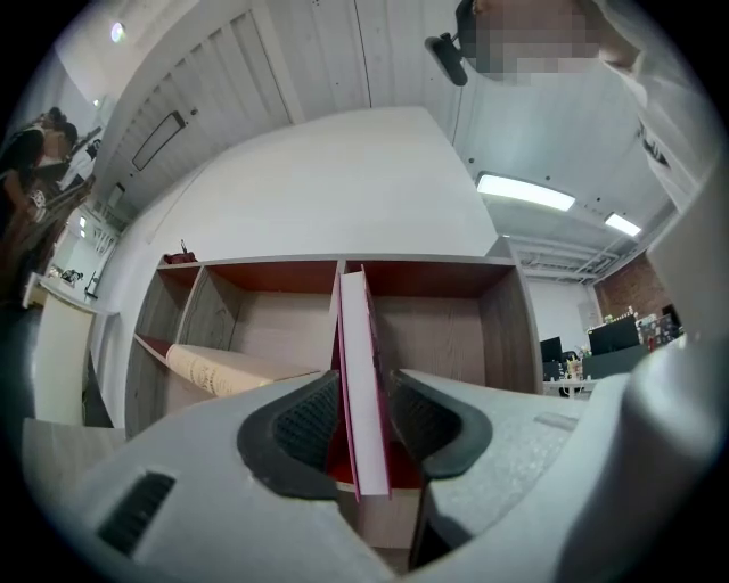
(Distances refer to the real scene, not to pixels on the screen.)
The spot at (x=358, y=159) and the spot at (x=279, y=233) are 16.1 in apart.
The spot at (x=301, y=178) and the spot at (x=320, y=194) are 6.4 in apart.
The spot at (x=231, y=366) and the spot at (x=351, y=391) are 6.3 in apart.
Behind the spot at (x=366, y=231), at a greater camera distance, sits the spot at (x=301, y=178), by 5.8 in.
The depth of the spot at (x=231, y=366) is 6.9 in.
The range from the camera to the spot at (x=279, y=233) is 17.3 in.
